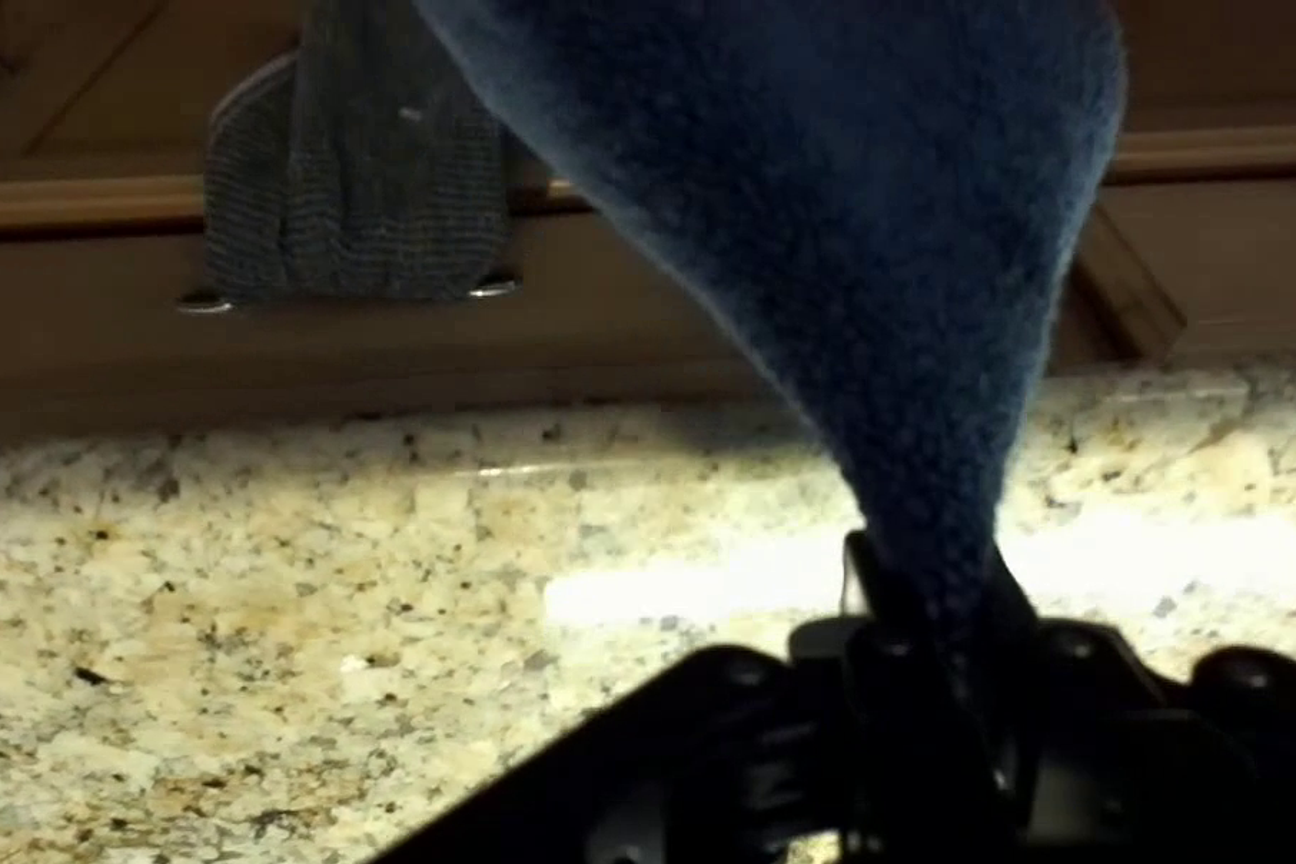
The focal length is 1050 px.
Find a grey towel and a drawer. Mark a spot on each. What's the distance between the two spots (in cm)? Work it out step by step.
Grey towel: pixel (358, 173), depth ≈ 38.7 cm
Drawer: pixel (1216, 276), depth ≈ 41.4 cm
Gap across the image ≈ 33.0 cm
Depth gap = 41.4 - 38.7 = 2.7 cm
Distance = √(gap across the image² + depth gap²) = √(33.0² + 2.7²) = 33.1 cm
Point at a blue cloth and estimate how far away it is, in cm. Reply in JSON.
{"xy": [840, 152], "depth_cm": 15.2}
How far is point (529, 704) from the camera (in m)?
0.388
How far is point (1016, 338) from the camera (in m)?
0.150
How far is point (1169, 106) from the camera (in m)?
0.543
